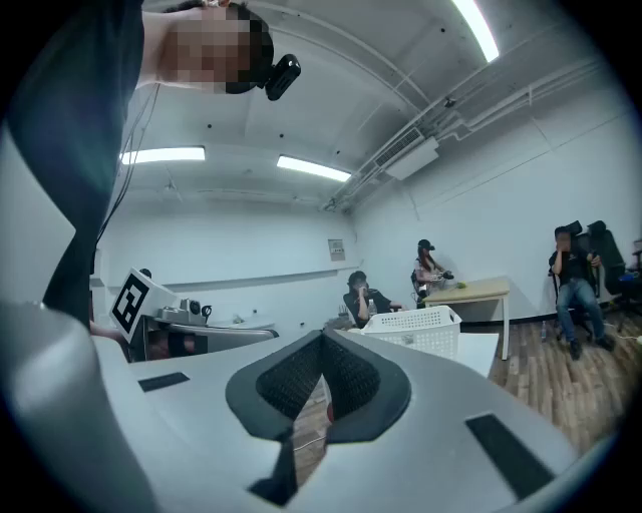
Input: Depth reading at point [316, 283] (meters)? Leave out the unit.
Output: 3.39
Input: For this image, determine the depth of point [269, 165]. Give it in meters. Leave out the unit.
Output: 2.45
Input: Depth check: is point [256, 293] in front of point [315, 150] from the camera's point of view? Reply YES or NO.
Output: NO
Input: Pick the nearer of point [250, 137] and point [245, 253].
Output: point [250, 137]
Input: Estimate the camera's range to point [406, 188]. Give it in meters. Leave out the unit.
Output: 2.71
